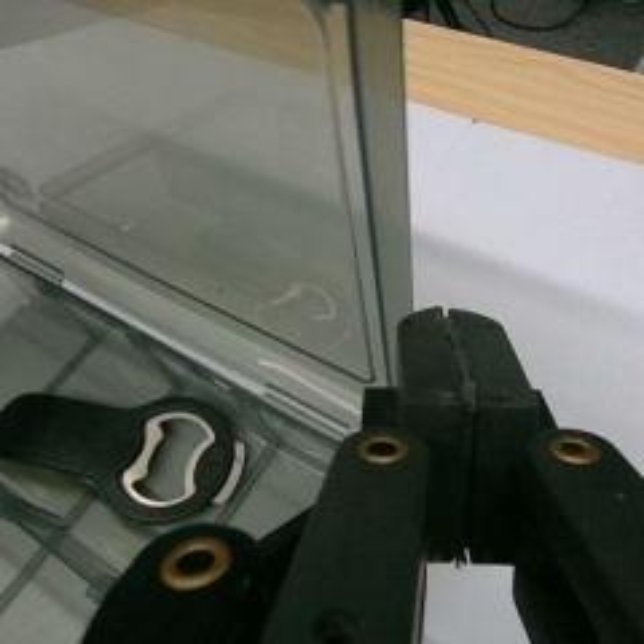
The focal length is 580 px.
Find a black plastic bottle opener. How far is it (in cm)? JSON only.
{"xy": [87, 438], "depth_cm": 20.6}
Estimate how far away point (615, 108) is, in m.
0.33
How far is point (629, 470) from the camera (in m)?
0.07
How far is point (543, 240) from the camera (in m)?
0.25
